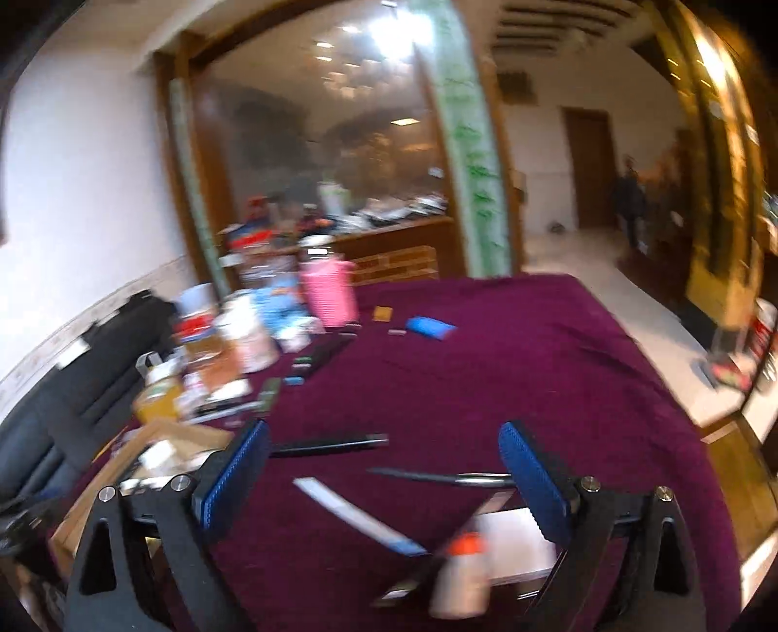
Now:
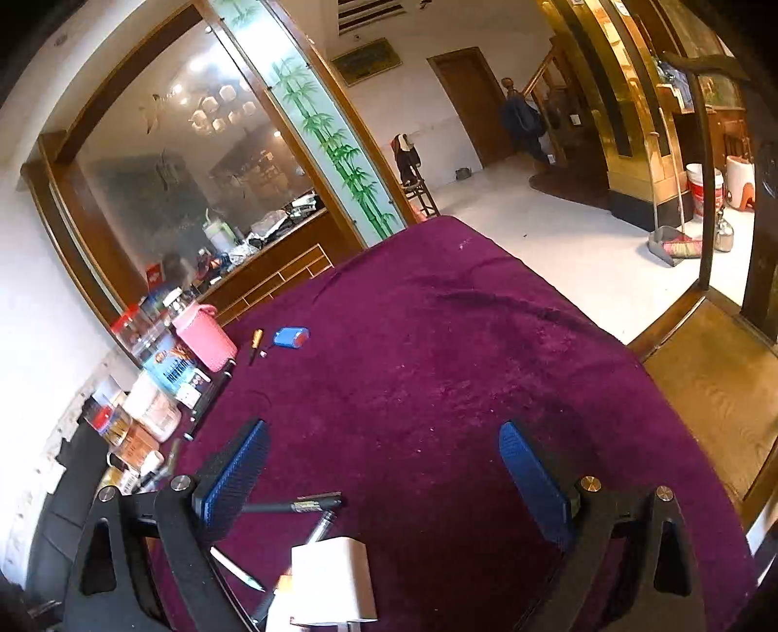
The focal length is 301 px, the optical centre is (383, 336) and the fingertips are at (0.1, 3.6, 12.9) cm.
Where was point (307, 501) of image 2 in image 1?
[475, 477]
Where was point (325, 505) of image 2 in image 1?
[498, 482]
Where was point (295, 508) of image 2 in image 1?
[458, 481]
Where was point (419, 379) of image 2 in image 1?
[566, 407]
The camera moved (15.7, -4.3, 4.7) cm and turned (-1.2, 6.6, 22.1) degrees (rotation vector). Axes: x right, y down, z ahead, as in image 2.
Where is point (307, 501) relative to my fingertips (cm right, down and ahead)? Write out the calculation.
Same point in image 1: (475, 477)
Lens distortion: too large to triangulate
Depth ≈ 20.4 cm
Right of the camera ≈ -6.0 cm
Down from the camera ≈ 13.0 cm
From the fingertips = (right, down, depth) − fingertips = (-6.0, 13.0, 20.4) − (0.1, 3.6, 12.9) = (-6.1, 9.4, 7.5) cm
If I closed now, would that point be between the fingertips? no
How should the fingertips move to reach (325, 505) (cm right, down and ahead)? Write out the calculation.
Same point in image 1: (498, 482)
Lens distortion: too large to triangulate
Depth ≈ 19.6 cm
Right of the camera ≈ -4.4 cm
Down from the camera ≈ 12.7 cm
From the fingertips = (right, down, depth) − fingertips = (-4.4, 12.7, 19.6) − (0.1, 3.6, 12.9) = (-4.5, 9.1, 6.7) cm
If I closed now, would that point be between the fingertips? no
